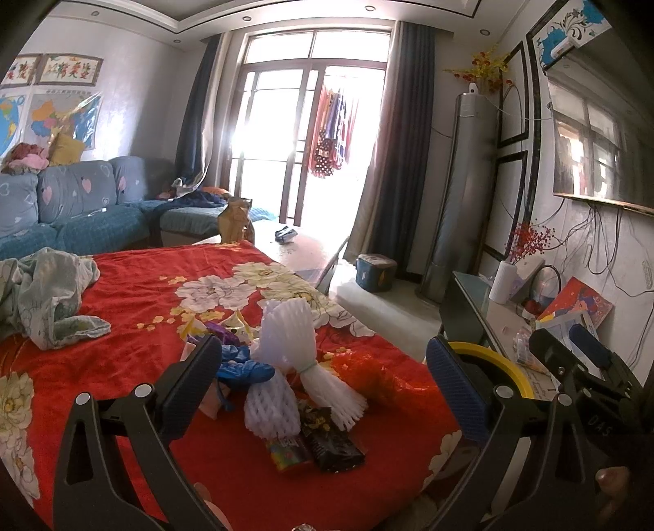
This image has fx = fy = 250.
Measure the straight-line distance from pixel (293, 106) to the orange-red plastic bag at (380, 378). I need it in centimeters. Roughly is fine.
282 cm
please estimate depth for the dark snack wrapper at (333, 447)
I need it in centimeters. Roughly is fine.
19 cm
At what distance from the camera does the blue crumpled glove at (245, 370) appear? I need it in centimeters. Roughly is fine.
20 cm
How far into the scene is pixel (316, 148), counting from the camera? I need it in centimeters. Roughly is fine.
291 cm
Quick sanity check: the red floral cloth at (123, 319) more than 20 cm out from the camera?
yes
